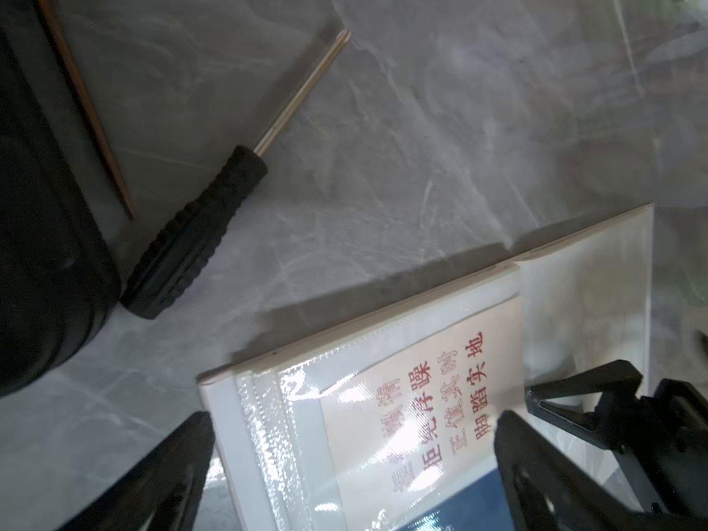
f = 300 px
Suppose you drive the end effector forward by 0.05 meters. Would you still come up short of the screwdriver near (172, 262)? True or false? False.
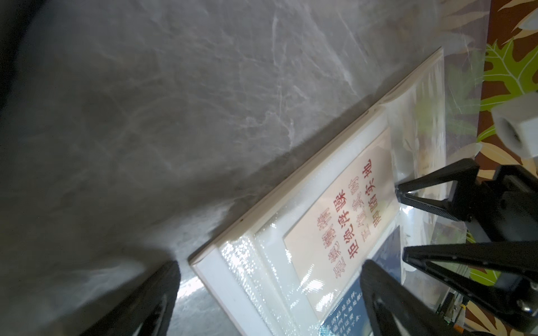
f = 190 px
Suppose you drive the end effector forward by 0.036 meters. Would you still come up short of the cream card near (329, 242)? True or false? True.
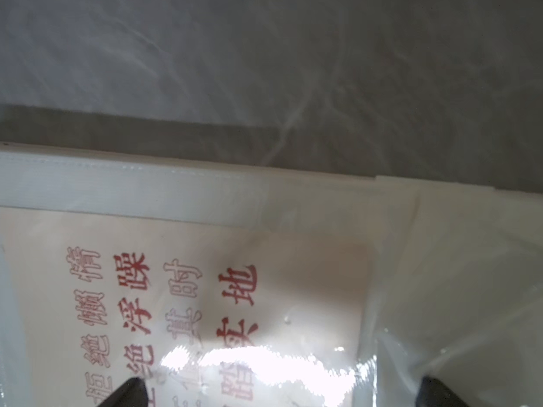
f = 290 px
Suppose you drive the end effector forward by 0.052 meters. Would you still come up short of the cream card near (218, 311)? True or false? False.
